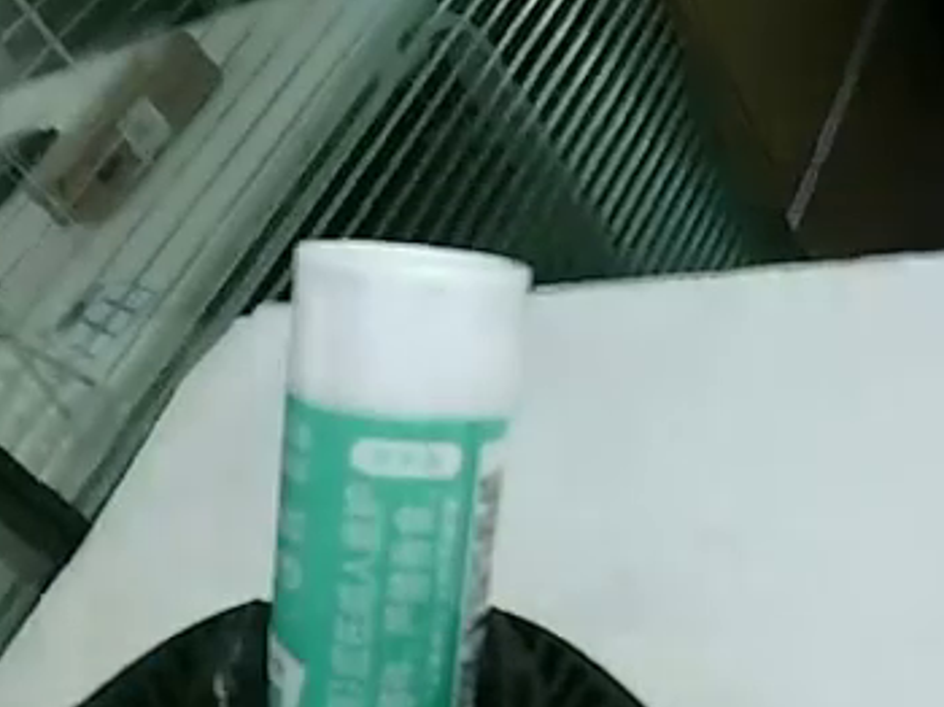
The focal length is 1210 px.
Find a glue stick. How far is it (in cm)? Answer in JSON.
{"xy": [405, 335], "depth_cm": 11.8}
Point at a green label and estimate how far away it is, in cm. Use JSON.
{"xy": [389, 503], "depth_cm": 12.1}
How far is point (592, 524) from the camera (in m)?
0.492
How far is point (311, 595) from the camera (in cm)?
12.5
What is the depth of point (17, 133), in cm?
77.9
